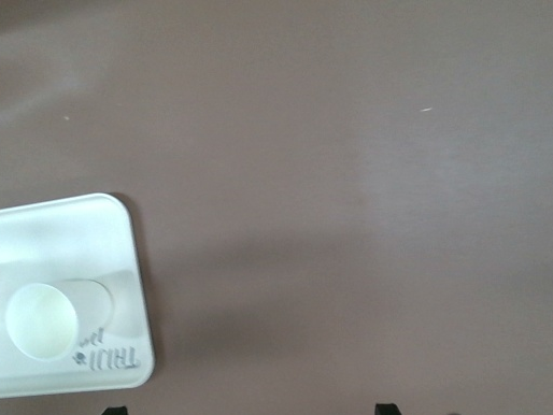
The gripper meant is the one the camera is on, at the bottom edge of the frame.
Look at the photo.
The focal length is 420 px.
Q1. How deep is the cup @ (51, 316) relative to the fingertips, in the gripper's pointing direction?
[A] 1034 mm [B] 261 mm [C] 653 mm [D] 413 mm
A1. B

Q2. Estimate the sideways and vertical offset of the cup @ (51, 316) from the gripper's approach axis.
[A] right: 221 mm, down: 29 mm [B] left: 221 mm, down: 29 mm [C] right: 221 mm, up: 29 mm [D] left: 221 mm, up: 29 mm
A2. B

